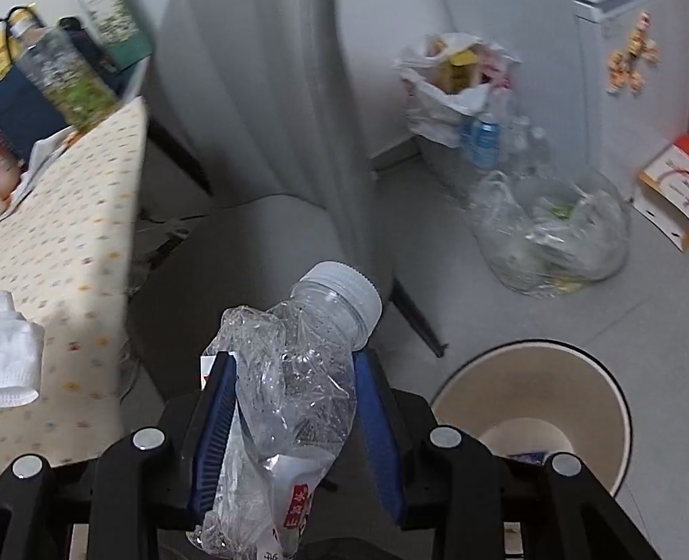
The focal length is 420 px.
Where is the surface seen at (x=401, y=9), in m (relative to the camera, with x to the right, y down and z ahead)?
(0.173, -0.706, 0.925)

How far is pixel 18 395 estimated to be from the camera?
0.162m

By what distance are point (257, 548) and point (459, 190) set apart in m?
1.074

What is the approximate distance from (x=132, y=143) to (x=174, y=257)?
0.351 m

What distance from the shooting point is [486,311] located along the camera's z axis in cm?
92.9

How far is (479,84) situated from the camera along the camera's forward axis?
92.2 cm

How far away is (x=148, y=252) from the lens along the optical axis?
3.886 feet

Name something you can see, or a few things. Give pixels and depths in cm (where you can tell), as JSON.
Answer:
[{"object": "orange box", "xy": [688, 189]}, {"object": "grey chair", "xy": [265, 114], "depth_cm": 60.1}, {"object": "crushed clear plastic bottle", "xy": [293, 386]}, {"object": "round beige bin", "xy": [529, 412], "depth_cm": 57.6}]

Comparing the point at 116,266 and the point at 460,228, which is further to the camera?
the point at 460,228

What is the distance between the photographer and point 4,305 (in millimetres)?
198

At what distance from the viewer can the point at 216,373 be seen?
0.102 metres

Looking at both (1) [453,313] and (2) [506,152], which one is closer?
(2) [506,152]

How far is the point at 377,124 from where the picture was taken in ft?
3.818

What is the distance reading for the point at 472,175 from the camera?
36.82 inches

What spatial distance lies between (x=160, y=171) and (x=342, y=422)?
1.173 m

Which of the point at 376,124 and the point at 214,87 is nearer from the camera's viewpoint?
the point at 214,87

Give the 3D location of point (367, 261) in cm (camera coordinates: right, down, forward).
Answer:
(2.8, -2.3, 50.2)

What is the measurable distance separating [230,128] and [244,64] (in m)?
0.136
